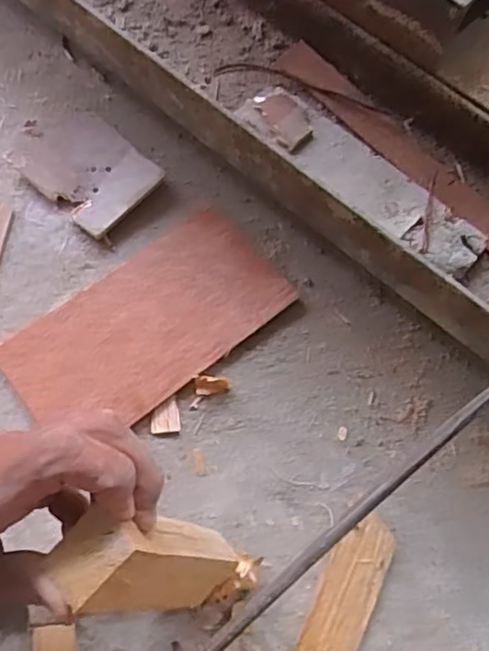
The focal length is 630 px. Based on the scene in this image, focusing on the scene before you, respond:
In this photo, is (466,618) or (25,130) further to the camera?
(25,130)

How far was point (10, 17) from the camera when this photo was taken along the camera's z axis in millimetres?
545

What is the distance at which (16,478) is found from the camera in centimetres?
24.5

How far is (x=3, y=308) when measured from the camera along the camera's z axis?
455mm

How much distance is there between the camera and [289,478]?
420 mm

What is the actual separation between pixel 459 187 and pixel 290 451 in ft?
0.721

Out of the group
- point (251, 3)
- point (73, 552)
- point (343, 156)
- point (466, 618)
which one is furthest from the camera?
point (251, 3)

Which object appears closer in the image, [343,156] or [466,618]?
[466,618]

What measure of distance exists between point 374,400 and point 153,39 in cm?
32.6

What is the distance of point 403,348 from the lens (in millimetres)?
452

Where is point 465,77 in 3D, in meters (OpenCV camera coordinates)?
(0.150, -0.169, 0.421)

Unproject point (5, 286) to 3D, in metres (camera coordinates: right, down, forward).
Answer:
(-0.174, -0.029, 0.460)

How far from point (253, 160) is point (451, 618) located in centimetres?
32.5

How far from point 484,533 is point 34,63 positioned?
0.502 m

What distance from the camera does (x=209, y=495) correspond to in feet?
1.368

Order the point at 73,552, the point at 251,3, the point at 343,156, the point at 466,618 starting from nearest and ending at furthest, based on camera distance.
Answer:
the point at 73,552
the point at 466,618
the point at 343,156
the point at 251,3

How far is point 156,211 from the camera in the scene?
48.2cm

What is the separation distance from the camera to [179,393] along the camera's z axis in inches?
16.99

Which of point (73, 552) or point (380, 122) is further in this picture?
point (380, 122)

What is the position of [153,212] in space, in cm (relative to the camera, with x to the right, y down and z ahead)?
(-6.9, -8.7, 48.1)

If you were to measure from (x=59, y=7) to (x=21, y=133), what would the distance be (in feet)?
0.327

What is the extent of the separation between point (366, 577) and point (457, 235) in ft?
0.756

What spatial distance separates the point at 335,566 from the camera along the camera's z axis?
15.59 inches
